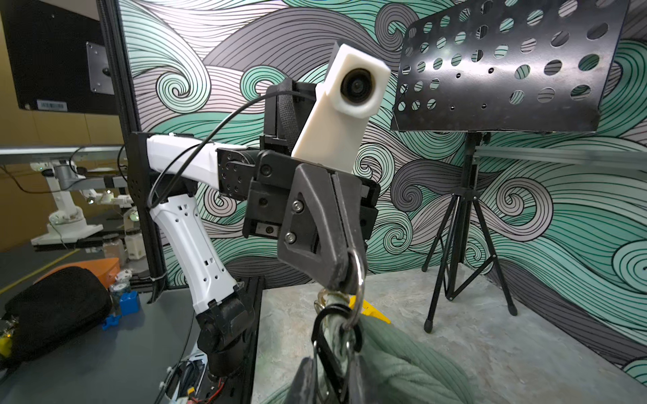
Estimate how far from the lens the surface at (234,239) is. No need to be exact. 27in
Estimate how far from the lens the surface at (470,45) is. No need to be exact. 18in
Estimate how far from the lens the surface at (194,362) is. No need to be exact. 17in
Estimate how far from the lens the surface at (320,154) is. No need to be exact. 6in
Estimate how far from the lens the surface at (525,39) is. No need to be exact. 16in
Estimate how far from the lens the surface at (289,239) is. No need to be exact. 6in
